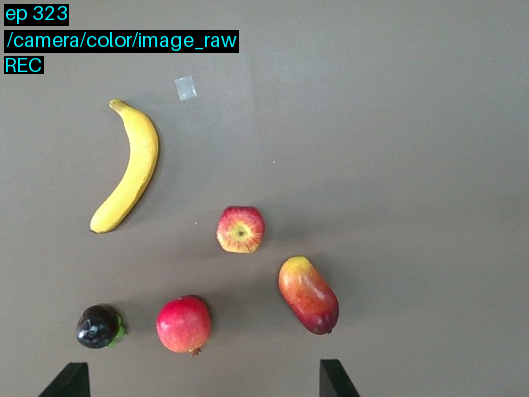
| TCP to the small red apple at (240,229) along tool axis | 355mm. |
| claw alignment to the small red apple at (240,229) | Right: 21mm, then up: 22mm. |
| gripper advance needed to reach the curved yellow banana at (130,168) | 379mm. |
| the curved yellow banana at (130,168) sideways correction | Left: 129mm. |
